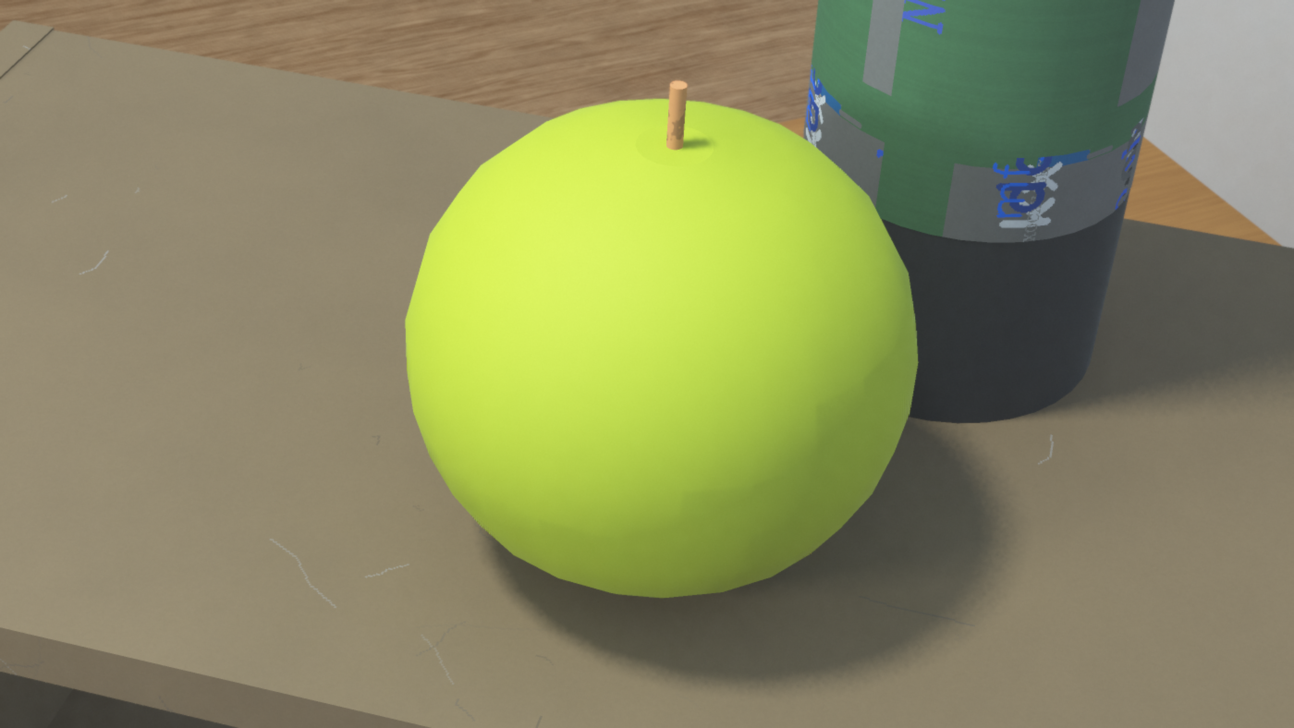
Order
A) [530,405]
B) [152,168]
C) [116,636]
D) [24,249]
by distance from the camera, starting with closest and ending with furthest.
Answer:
[530,405] → [116,636] → [24,249] → [152,168]

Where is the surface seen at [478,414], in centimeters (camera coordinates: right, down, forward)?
(-2.4, 0.7, 28.8)

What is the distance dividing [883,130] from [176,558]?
0.450ft

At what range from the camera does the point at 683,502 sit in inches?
11.13

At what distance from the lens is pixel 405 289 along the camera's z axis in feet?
1.276

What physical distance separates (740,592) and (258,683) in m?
0.079

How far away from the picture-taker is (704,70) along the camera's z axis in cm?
272.2

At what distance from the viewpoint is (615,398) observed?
0.909 ft

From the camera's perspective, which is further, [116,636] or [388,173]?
[388,173]

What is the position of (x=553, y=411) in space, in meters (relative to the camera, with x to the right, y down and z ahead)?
(-0.013, 0.007, 0.280)

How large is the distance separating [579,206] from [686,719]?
0.081 metres

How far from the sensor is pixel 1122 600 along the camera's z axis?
0.329 meters

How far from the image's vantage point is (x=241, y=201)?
1.347 feet

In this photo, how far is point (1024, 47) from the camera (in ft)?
1.039

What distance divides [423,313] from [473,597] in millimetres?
52

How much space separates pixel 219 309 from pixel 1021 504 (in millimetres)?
155

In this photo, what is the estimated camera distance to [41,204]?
40.6cm

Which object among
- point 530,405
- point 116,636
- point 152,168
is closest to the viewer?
point 530,405

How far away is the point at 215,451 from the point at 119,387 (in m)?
0.026

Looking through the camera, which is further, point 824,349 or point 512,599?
point 512,599

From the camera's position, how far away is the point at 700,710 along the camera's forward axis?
305mm

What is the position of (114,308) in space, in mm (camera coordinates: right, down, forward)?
(-102, -11, 379)

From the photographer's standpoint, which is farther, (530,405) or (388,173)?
(388,173)
